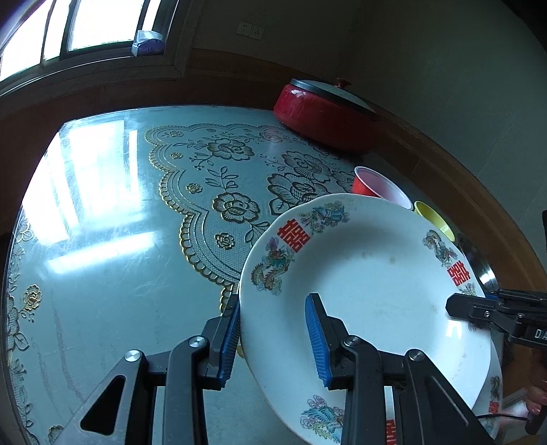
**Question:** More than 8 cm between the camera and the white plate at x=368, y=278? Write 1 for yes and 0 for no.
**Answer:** 1

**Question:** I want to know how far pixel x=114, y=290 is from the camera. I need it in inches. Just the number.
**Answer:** 5.4

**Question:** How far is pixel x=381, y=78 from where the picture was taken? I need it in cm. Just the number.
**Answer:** 114.0

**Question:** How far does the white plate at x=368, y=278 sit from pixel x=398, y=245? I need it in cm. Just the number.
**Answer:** 4.0

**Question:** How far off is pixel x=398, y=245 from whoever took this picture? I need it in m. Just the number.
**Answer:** 0.163

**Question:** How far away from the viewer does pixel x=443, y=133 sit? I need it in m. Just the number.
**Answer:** 0.939

